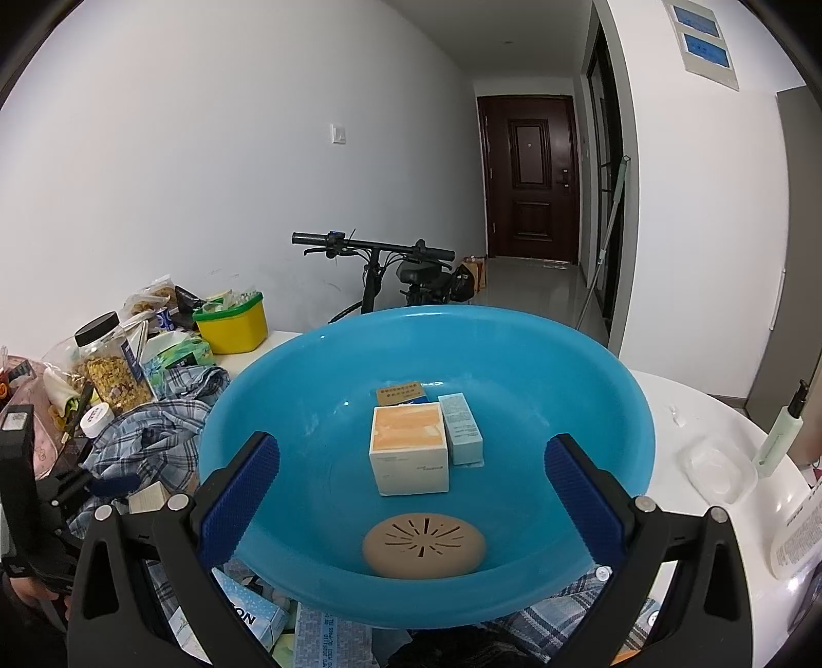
1. farther from camera: the orange-topped white box or the tan vented disc?
the orange-topped white box
2. Set the gripper width for the orange-topped white box: how wide is it (inches)?
2.3 in
3. Tell me how far into the scene the yellow tub sits, measured from the camera. In inches, please.
19.8 in
4. The bicycle is how far from the camera (inches)?
35.5 in
5. Which of the dark door and the gold flat pack is at the front, depth-wise?
the gold flat pack
6. What is the distance between the camera and the pale green carton (inches)?
11.0 in
